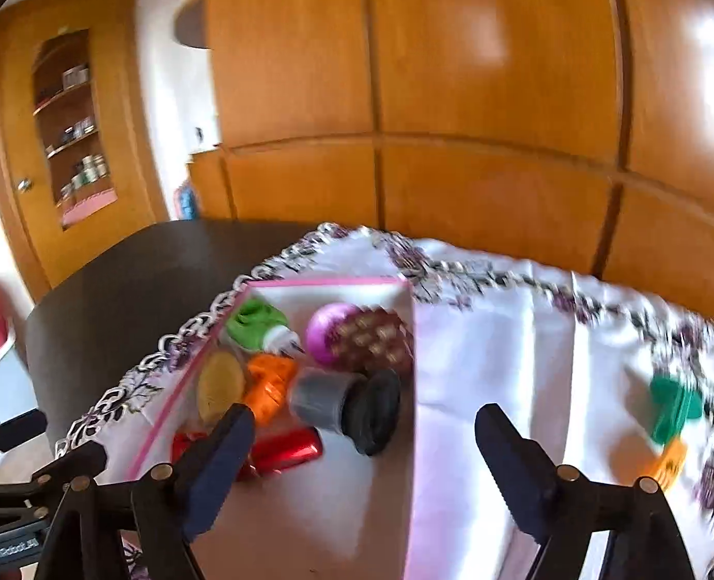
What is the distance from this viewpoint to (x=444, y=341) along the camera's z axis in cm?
28.3

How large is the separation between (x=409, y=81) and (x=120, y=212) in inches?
70.24

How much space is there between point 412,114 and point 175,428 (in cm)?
48.5

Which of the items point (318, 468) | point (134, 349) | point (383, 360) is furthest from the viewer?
point (134, 349)

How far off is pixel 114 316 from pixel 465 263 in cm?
52.9

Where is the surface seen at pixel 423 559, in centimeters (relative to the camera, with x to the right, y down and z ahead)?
(3.7, 15.0, 12.7)

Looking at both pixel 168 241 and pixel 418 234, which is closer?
pixel 418 234

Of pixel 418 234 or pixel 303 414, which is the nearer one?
pixel 303 414

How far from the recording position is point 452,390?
0.234m

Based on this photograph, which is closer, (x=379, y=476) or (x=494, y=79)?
(x=379, y=476)

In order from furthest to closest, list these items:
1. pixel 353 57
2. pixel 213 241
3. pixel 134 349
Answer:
pixel 213 241
pixel 353 57
pixel 134 349

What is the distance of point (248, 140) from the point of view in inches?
22.68

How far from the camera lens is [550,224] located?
1.323ft

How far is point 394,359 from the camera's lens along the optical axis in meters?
0.215

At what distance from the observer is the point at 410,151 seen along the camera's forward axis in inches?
17.86

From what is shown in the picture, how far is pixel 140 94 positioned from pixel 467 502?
2.148 metres

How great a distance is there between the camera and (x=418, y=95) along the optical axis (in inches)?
15.69

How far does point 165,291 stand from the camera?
43.4 centimetres

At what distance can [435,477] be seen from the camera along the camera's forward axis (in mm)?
173

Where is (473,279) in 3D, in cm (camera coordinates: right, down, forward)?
(14.1, -1.4, 36.8)

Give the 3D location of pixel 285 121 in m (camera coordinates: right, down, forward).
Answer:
(-0.131, -0.313, 0.517)

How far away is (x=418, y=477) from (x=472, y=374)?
0.345ft

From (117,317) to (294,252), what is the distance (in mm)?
302
